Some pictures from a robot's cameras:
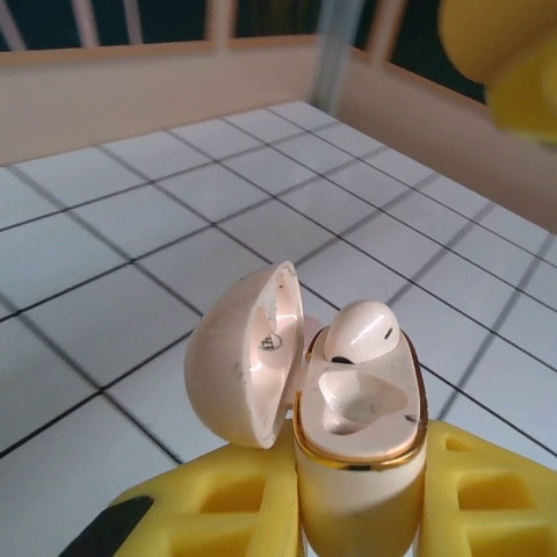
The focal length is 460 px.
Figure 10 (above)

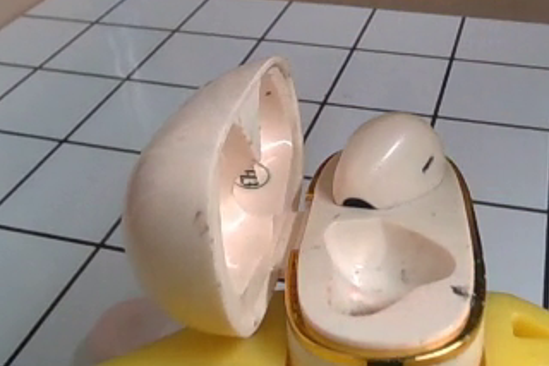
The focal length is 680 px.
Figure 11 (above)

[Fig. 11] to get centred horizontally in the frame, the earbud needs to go left.
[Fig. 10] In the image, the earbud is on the right.
